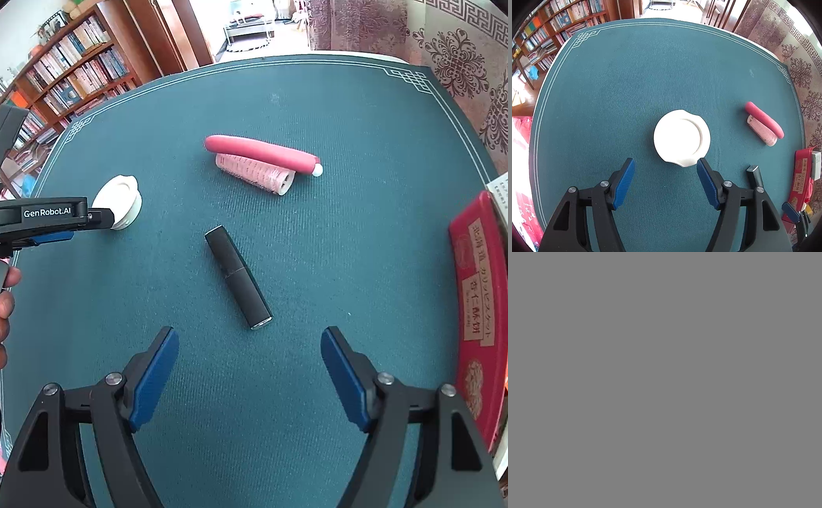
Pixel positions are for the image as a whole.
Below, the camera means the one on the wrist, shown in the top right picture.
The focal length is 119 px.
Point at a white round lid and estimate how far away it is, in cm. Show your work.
Pixel: (682, 138)
Opposite edges: (655, 128), (708, 149)
Size in the image = sqrt((708 - 655)^2 + (149 - 128)^2) = 57 px
Actual size: about 6.7 cm
Depth = focal length * actual size / size in the image = 119 * 6.7 / 57 = 14.0 cm
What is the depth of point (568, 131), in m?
0.138
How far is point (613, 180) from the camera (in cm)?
7.7
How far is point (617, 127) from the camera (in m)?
0.146
